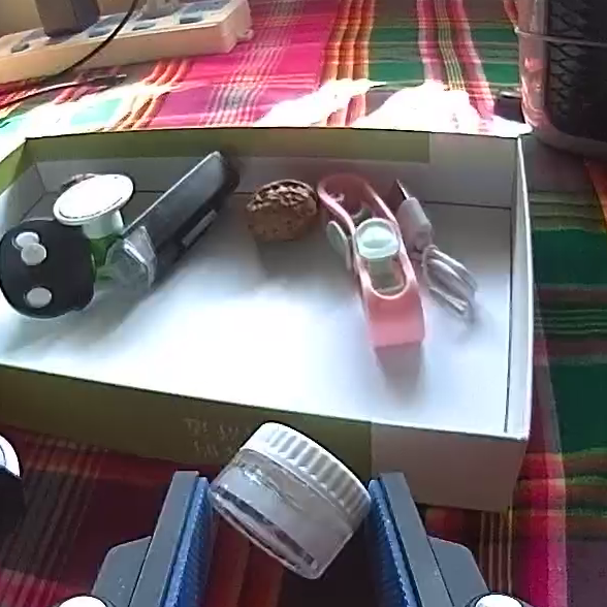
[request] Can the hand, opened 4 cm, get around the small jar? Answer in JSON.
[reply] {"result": true}
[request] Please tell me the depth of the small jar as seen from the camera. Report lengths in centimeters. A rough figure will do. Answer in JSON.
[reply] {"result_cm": 11}
